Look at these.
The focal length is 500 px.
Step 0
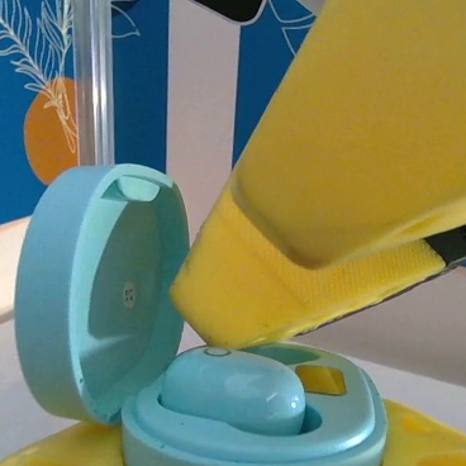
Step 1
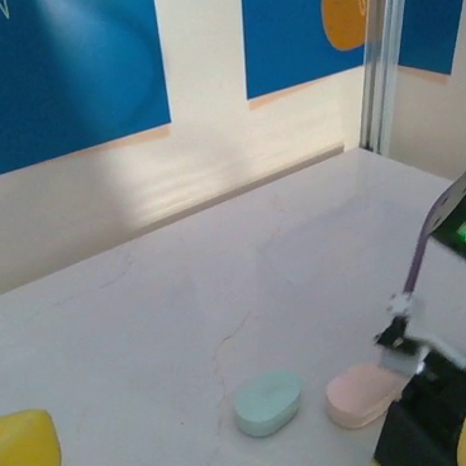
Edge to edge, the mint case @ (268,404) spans 5.3 centimetres.
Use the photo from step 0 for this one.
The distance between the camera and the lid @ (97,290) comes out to 8.0 centimetres.
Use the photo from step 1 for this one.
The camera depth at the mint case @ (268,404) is 38.9 centimetres.
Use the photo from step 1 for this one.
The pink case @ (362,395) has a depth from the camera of 39.3 centimetres.
